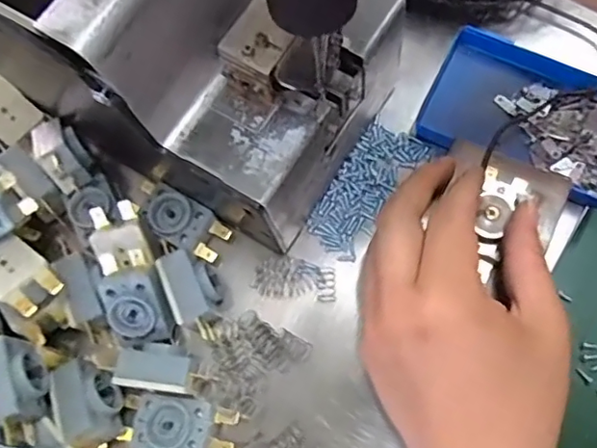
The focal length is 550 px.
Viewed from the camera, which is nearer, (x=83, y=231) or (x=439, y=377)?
(x=439, y=377)

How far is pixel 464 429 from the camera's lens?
0.219 meters

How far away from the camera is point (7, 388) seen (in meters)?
0.253

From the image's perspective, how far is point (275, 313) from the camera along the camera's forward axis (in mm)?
294

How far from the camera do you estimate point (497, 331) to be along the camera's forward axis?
0.214m

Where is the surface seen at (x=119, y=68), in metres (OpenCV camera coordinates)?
(-0.063, -0.055, 0.204)

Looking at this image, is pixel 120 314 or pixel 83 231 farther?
pixel 83 231

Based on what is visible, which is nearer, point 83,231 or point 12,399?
point 12,399

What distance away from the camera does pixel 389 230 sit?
0.242 meters

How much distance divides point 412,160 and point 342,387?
131mm

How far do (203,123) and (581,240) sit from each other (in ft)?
0.727

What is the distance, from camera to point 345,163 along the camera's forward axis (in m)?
0.315

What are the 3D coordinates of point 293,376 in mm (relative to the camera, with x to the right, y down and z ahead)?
(-2, 78, 284)

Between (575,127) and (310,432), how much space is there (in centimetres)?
21.9

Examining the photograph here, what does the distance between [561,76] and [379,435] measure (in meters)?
0.224

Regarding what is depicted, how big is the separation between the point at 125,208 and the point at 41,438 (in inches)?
4.55

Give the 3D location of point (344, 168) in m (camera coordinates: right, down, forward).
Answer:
(0.026, -0.032, 0.315)

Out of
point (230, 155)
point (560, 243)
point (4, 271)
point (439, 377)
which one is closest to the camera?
point (439, 377)

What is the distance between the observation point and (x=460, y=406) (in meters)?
0.218

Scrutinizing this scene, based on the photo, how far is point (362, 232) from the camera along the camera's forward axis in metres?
0.304

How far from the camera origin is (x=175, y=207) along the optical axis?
303 mm

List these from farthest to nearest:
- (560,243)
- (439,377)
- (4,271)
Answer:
(560,243), (4,271), (439,377)

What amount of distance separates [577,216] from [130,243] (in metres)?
0.246
